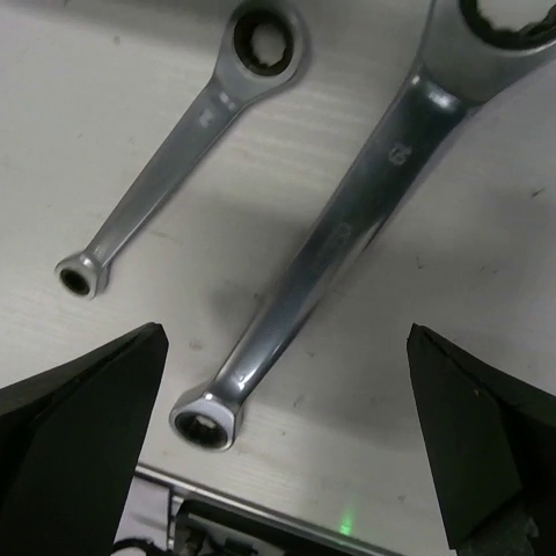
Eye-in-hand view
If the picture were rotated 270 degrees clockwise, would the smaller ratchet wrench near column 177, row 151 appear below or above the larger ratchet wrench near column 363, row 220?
Below
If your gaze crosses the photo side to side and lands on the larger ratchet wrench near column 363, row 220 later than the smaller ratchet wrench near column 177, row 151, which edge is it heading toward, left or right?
Right
